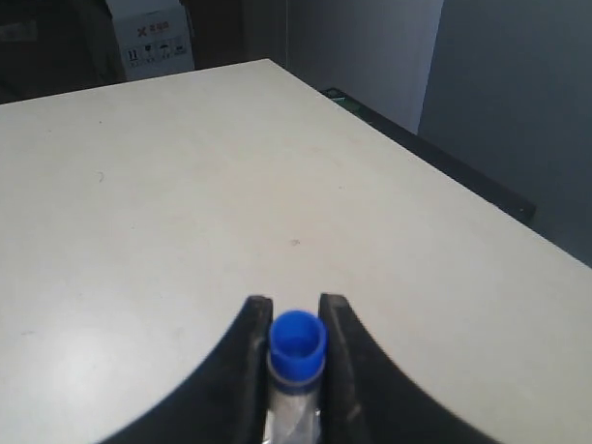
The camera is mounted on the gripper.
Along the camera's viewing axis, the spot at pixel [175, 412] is 0.070 m out.
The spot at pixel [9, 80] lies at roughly 1.517 m from the camera.
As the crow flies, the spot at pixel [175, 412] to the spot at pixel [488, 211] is 0.442 m.
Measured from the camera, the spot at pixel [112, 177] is 0.486 m away.
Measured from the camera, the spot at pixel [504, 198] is 0.805 m away.
